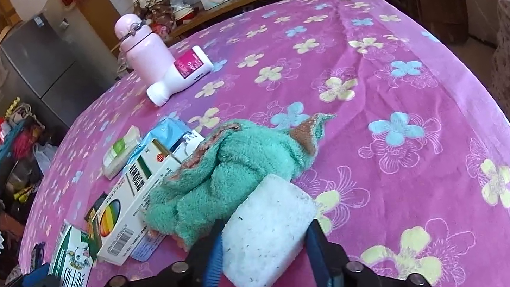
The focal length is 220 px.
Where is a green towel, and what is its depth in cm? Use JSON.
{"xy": [226, 167], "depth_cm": 12.3}
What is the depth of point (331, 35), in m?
0.26
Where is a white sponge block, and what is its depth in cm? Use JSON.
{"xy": [263, 234], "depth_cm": 10.0}
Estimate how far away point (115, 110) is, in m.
0.47
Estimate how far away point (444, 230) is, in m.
0.09
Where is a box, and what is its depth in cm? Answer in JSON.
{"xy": [118, 226], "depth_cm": 13.1}
